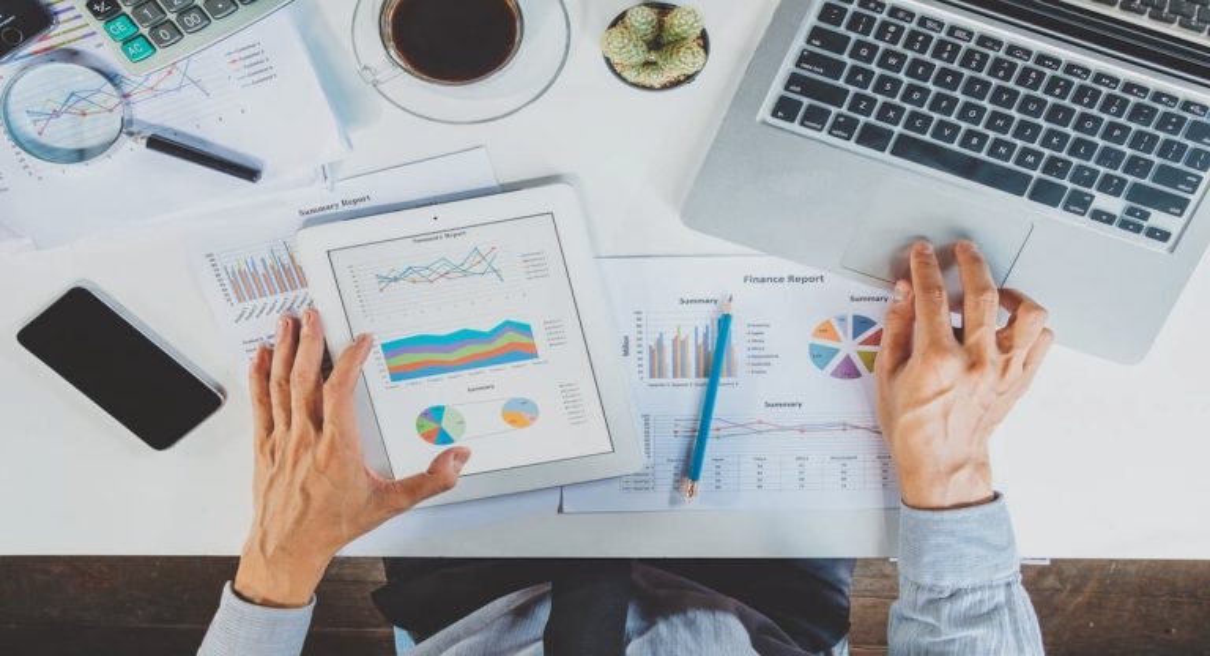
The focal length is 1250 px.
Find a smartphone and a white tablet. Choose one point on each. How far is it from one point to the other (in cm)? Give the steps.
Smartphone: pixel (122, 366), depth ≈ 89.9 cm
White tablet: pixel (479, 339), depth ≈ 87.4 cm
Difference across the image ≈ 26.1 cm
Depth difference = 89.9 − 87.4 = 2.5 cm
Total distance = √(difference across the image² + depth difference²) = √(26.1² + 2.5²) = 26.2 cm
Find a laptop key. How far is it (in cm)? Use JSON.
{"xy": [960, 164], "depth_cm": 83.3}
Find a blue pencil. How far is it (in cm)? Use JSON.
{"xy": [709, 402], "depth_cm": 87.7}
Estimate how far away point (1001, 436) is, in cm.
88.9
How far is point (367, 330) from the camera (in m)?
0.879
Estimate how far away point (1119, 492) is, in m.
0.888
